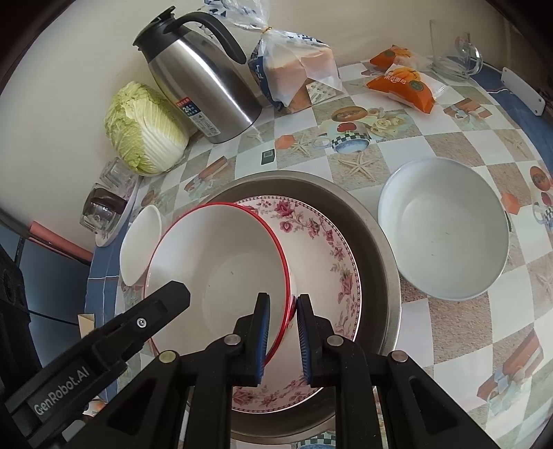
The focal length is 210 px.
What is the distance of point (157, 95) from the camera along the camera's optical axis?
27.6cm

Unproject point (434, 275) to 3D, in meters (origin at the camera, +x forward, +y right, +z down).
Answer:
(0.145, 0.131, 0.027)

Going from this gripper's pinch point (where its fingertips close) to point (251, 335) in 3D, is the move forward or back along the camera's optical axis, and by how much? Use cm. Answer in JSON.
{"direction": "back", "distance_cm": 4.8}

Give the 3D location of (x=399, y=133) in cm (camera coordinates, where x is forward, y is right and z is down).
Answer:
(20.8, 14.8, -13.7)

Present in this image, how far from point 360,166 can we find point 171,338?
245 mm

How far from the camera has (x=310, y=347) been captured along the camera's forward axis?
0.076 meters

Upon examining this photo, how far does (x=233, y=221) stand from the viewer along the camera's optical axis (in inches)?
5.51

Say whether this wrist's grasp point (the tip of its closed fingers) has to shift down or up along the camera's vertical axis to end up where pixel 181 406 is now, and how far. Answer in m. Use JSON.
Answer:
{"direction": "down", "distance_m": 0.021}

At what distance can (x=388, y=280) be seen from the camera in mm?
114

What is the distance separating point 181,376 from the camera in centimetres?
6.1

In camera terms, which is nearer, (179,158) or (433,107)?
(433,107)

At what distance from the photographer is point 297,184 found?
17.2cm

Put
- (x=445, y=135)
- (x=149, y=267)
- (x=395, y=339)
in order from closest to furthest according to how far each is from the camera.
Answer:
(x=395, y=339), (x=149, y=267), (x=445, y=135)

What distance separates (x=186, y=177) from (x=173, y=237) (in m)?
0.266

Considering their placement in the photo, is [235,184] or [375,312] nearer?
[375,312]

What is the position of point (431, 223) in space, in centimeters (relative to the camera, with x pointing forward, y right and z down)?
(15.0, 13.1, -1.7)

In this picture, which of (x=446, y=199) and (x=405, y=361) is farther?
(x=446, y=199)

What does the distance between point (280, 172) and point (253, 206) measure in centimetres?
3.9

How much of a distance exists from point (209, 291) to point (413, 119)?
0.315 metres

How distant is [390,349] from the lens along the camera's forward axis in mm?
98

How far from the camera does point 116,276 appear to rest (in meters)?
0.360

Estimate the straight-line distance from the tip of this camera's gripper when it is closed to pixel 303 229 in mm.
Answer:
67

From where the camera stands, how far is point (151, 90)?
0.858 feet

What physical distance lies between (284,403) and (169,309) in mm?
95

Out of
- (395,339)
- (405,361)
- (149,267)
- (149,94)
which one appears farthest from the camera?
(149,94)

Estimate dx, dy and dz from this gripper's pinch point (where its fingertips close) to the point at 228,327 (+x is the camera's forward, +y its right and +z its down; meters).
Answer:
(0.026, -0.042, 0.030)

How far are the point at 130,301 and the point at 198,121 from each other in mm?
344
